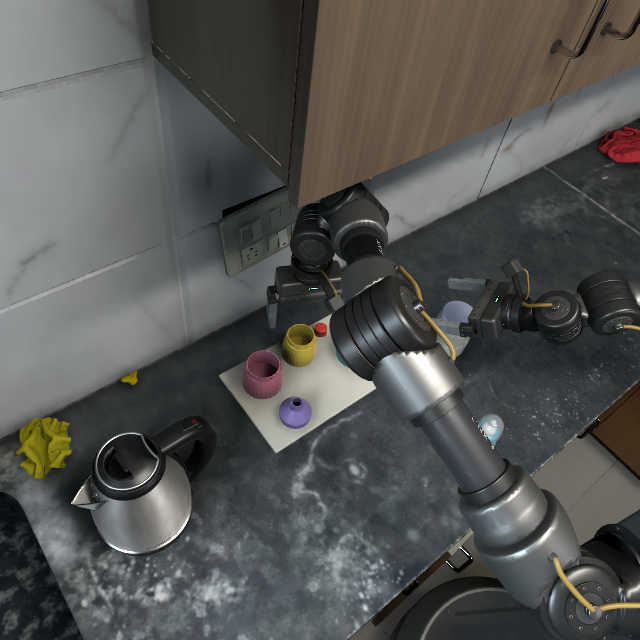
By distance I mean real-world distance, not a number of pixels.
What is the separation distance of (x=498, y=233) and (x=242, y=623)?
109.5 cm

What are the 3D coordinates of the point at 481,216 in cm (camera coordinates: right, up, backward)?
(43.3, 27.8, -150.9)

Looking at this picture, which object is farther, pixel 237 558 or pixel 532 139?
pixel 532 139

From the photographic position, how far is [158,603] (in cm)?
86.3

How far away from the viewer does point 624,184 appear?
1673mm

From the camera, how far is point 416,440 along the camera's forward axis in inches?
42.57

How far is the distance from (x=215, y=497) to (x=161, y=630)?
21.2 cm

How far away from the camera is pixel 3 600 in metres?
1.016

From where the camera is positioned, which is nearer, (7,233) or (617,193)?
(7,233)

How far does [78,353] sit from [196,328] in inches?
9.48

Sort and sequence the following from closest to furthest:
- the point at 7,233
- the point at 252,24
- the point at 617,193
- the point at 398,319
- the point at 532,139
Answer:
the point at 252,24 < the point at 398,319 < the point at 7,233 < the point at 532,139 < the point at 617,193

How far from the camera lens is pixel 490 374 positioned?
3.923 ft

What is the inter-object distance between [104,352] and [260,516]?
1.314 feet

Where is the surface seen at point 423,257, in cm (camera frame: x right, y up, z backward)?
(25.6, 15.4, -138.9)

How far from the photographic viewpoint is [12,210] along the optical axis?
70.6 centimetres

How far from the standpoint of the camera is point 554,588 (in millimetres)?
629

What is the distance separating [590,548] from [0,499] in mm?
936

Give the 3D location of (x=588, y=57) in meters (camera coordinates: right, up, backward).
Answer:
(0.347, 0.339, -0.726)

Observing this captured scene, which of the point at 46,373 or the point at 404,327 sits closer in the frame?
the point at 404,327

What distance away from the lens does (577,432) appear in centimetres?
113.2

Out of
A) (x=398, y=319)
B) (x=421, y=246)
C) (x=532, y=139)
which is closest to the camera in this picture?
(x=398, y=319)

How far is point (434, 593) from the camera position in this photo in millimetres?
1529

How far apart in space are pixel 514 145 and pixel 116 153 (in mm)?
1089
